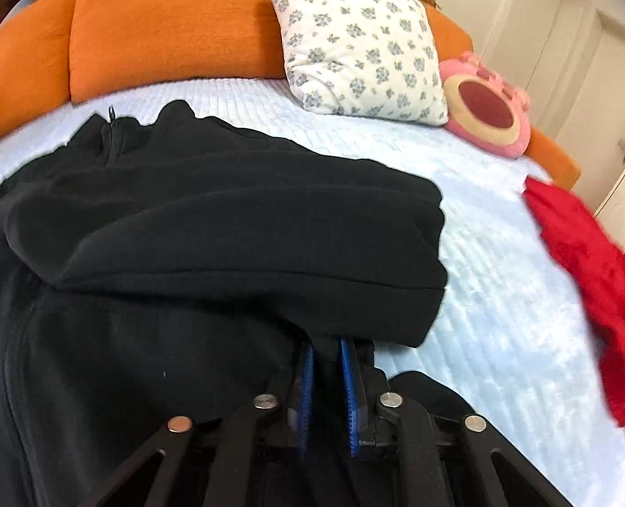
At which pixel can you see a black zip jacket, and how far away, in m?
(119, 286), 0.116 m

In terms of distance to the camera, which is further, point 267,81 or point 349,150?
point 267,81

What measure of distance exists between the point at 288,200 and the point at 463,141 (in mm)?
692

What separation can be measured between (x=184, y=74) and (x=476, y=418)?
757 mm

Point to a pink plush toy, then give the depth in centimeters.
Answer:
[487, 106], 53.2 centimeters

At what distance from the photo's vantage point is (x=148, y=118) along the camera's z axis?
1.223 feet

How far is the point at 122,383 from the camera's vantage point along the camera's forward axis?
98 mm

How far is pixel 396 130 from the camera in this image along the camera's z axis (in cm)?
51.9

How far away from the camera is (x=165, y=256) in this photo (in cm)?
11.6

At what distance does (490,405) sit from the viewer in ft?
0.43

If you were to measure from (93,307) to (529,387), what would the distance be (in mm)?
295

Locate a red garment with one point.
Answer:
(613, 295)

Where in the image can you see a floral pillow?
(361, 43)

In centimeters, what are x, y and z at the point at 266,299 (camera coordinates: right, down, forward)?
(-2.1, 2.0, 12.0)

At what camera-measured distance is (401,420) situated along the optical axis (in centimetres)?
6.2

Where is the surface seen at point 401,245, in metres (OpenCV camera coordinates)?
(0.044, -0.004, 0.131)

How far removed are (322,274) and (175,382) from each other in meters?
0.08

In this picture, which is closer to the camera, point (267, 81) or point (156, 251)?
point (156, 251)

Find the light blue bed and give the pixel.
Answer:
(492, 286)

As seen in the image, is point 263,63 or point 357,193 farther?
point 263,63

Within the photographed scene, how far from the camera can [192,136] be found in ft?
0.86

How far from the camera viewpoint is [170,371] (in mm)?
108
